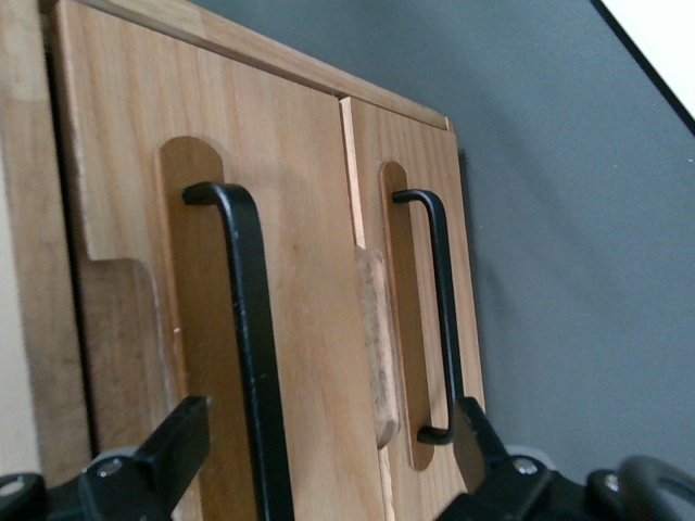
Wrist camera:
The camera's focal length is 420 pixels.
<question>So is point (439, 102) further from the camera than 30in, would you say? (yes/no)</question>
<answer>No</answer>
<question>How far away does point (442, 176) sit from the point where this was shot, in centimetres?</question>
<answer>34.1cm, roughly.</answer>
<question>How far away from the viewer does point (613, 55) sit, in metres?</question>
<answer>It's roughly 0.302m from the lens.</answer>
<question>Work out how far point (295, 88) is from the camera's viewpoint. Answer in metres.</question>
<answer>Somewhere near 0.219m.</answer>
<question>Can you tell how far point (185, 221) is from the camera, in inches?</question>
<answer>About 6.2in from the camera.</answer>
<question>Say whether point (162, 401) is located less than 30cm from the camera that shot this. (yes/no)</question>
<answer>Yes</answer>
